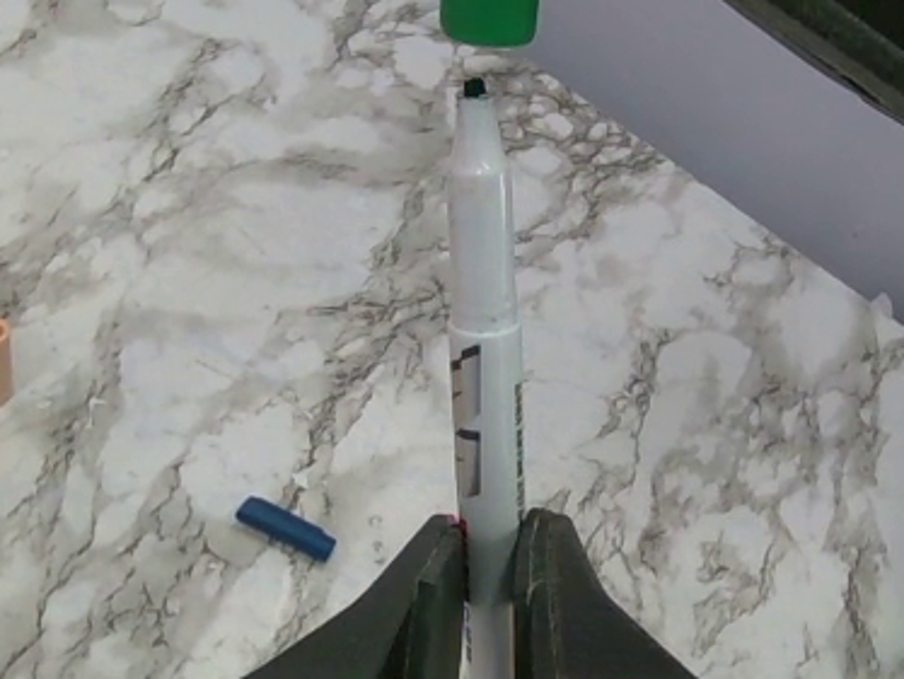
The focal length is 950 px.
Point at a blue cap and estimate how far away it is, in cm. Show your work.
Location: (264, 515)
Edge pixels: (240, 505), (331, 551)
Apparent size = sqrt((331 - 240)**2 + (551 - 505)**2) = 102 px
True size ~ 4.1 cm
Distance from the camera = focal length * true size / apparent size = 950 * 4.1 / 102 = 38.2 cm
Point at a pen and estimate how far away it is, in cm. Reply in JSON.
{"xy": [484, 298], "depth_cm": 12.6}
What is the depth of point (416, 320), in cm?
49.3
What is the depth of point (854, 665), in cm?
48.4
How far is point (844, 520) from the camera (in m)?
0.54
